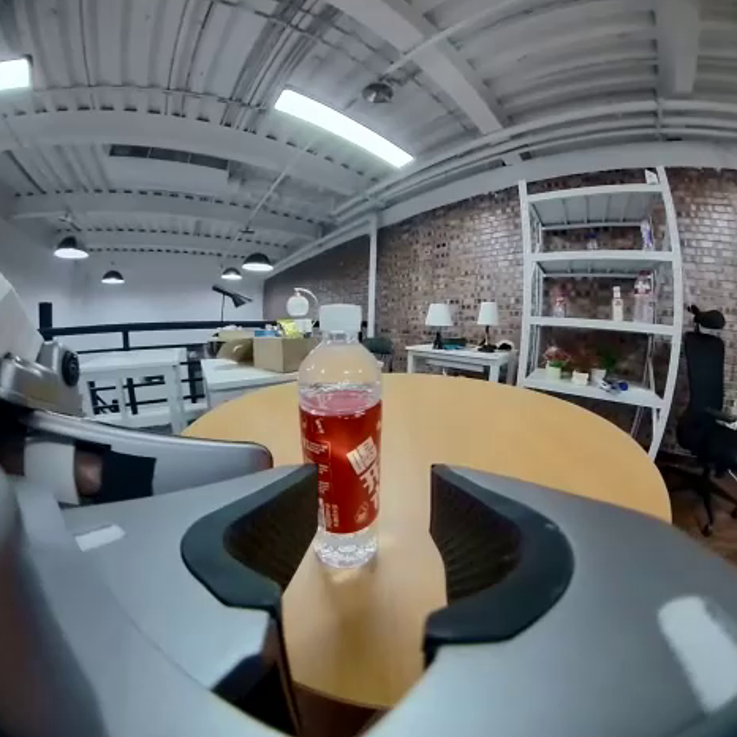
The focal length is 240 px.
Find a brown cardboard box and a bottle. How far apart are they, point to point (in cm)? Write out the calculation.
Brown cardboard box: at (279, 355), depth ≈ 89.3 cm
Bottle: at (339, 377), depth ≈ 16.0 cm
Gap across the image ≈ 34.0 cm
Depth gap = 89.3 − 16.0 = 73.3 cm
Straight-line distance = √(gap across the image² + depth gap²) = √(34.0² + 73.3²) = 80.8 cm
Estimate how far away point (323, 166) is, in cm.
255.9
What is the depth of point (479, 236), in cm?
229.3
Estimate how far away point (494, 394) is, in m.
0.724
